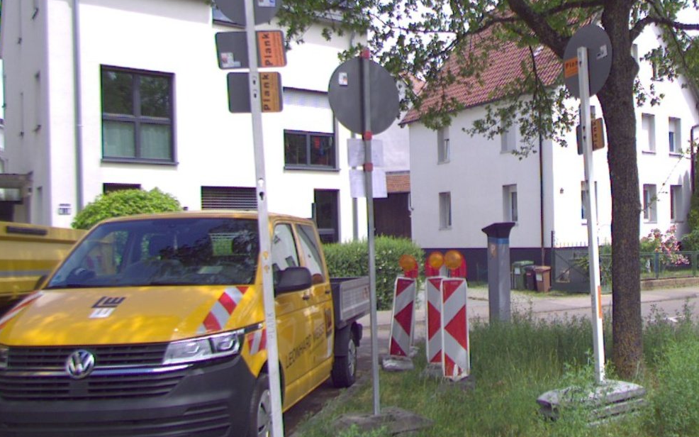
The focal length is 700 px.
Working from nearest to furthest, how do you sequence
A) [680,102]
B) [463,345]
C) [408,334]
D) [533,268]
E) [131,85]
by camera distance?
[463,345] < [408,334] < [131,85] < [533,268] < [680,102]

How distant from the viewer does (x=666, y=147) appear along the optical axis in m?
29.0

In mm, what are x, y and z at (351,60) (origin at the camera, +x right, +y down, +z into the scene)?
(26, -1180, 5565)

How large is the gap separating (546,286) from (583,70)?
2014cm

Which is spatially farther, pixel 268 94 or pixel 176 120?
pixel 176 120

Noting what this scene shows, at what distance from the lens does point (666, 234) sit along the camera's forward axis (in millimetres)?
28794

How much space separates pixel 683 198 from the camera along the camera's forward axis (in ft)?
97.3

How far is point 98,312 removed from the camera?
4.95m

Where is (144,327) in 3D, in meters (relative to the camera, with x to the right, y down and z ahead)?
(-1.29, 0.68, 4.80)

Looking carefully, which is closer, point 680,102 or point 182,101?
point 182,101

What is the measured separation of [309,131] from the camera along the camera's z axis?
69.1ft

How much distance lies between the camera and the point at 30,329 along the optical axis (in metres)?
4.93

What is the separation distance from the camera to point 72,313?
197 inches

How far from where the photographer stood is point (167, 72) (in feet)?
62.6

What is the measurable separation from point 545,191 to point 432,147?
7.63 meters

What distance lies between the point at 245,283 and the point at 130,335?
94 centimetres

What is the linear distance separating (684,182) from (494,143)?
9126mm

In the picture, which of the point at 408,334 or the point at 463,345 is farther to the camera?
the point at 408,334

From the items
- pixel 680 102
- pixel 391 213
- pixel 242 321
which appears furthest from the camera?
pixel 391 213

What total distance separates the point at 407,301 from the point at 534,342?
6.01 ft

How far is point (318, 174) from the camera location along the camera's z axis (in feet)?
68.6

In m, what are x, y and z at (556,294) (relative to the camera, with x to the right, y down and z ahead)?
(6.92, 2.46, 22.81)

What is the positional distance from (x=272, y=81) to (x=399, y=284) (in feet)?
17.6
